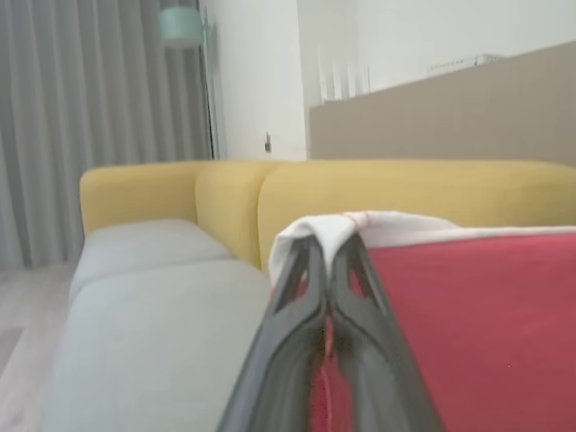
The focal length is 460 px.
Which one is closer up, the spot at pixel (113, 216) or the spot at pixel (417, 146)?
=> The spot at pixel (417, 146)
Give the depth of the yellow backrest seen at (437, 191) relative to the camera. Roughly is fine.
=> Approx. 0.7 m
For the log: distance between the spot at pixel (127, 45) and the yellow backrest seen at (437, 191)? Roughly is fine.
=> Approx. 3.4 m
